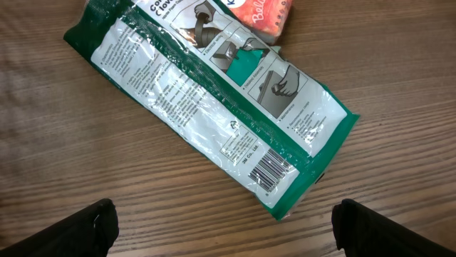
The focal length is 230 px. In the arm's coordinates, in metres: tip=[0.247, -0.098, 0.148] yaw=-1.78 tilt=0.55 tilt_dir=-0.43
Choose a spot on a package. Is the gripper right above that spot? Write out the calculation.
Package: pixel (263, 120)
Spot straight below the gripper: (208, 170)
Error right in the picture: about 0.051 m
Error up in the picture: about 0.053 m
Picture right, in the arm's axes = (cos(yaw), sin(yaw)) = (cos(-1.78), sin(-1.78)) = (-0.208, -0.978)
Picture up, in the arm's axes = (-sin(yaw), cos(yaw)) = (0.978, -0.208)
Move = error right * picture right + error up * picture up = 0.051 * (-0.208, -0.978) + 0.053 * (0.978, -0.208) = (0.041, -0.061) m
New position = tip + move = (0.247, -0.098) + (0.041, -0.061) = (0.288, -0.159) m
Length of the move = sqrt(0.041^2 + (-0.061)^2) = 0.073 m
Lined up (within 0.02 m)? 0.073 >= 0.02, so no
